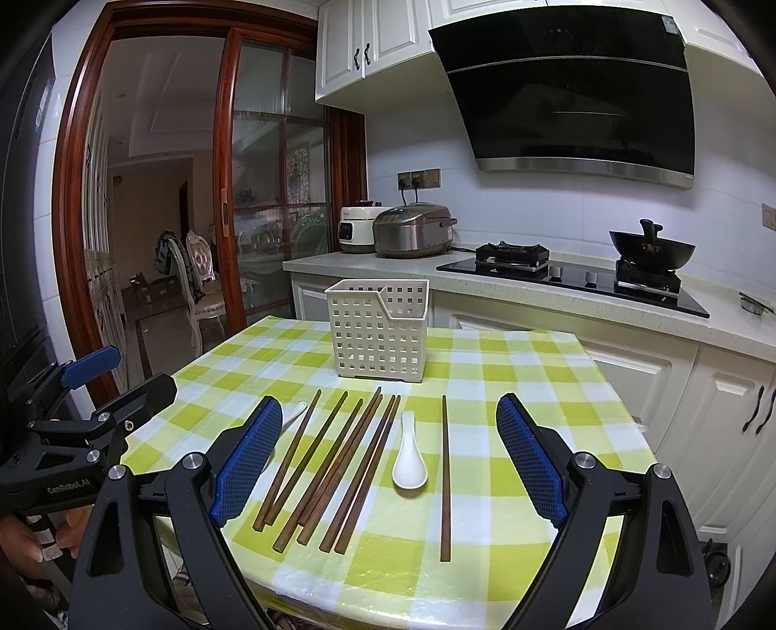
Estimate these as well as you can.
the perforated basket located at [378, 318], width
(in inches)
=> Roughly 5.7in
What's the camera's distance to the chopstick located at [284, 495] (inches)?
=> Roughly 10.0in
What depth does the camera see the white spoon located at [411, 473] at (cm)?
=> Roughly 26.8cm
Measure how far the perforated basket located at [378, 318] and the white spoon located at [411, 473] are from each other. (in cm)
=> Roughly 23.2cm
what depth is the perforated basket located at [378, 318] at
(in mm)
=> Roughly 437mm
